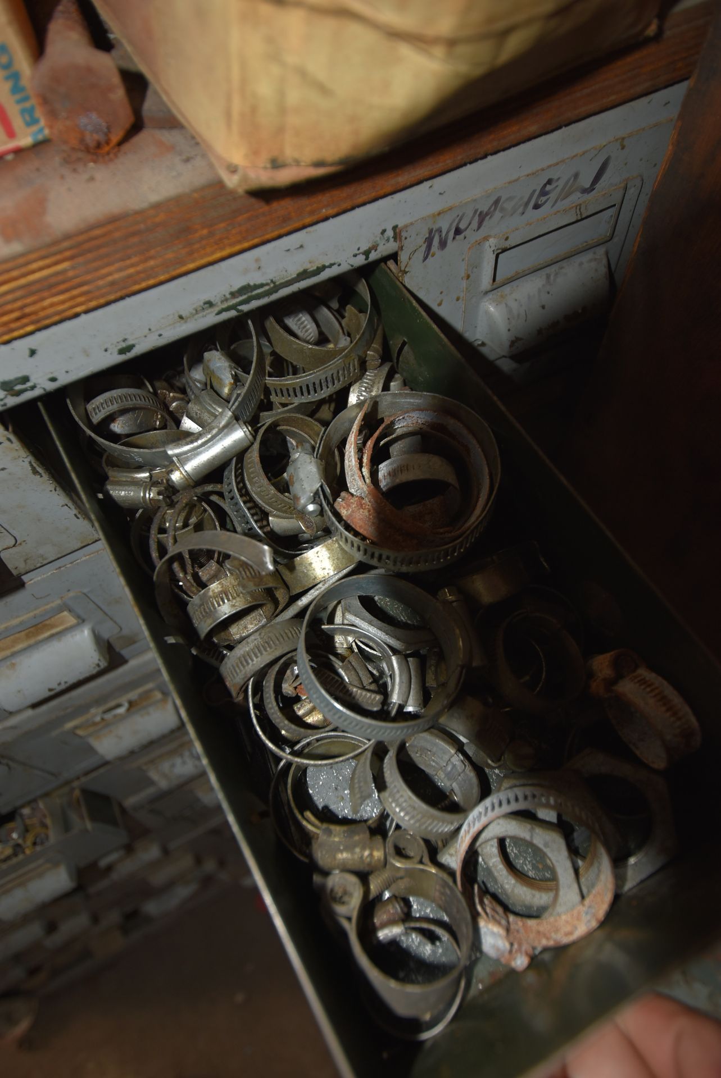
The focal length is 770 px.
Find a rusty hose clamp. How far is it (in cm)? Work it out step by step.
Pixel: (361, 485)
Endpoints: (393, 569), (417, 392)
Apparent span = √((417 - 393)² + (569 - 392)²) = 179 px
Actual span ≈ 5.1 cm
Depth = focal length · actual span / apparent span = 770 · 5.1 / 179 = 21.9 cm
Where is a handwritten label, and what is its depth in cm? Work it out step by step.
Pixel: (513, 206)
Endpoints: (426, 241), (608, 169)
Apparent span = √((608 - 426)² + (241 - 169)²) = 196 px
Actual span ≈ 6.2 cm
Depth = focal length · actual span / apparent span = 770 · 6.2 / 196 = 24.4 cm
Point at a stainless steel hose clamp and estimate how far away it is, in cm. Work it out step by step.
Pixel: (430, 617)
Endpoints: (378, 740), (391, 578)
Apparent span = √((391 - 378)² + (740 - 578)²) = 163 px
Actual span ≈ 4.4 cm
Depth = focal length · actual span / apparent span = 770 · 4.4 / 163 = 20.8 cm
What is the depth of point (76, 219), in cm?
18.8
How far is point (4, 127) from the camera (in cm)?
18.6
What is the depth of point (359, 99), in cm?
16.5
